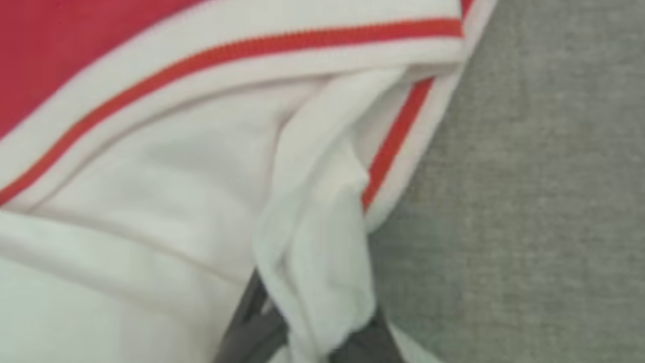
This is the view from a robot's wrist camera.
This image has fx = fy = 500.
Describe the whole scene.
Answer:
White fabric with red-striped ribbed trim fills the left and middle of the view, with a solid red area in the top left corner. Part of the white fabric is bunched up at the dark gripper fingers at the bottom. A plain grey, woven-looking surface lies to the right, and the image is somewhat blurry.
Let me know the depth of the spot at (301,212). (Unit: meters) Use a full sentence.
Answer:
The camera sees the spot at (301,212) at a depth of 0.085 m.
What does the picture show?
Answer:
A close-up of a white and red garment with striped trim, bunched up at dark gripper fingers over a grey surface.
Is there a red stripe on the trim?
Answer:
Yes, there is.
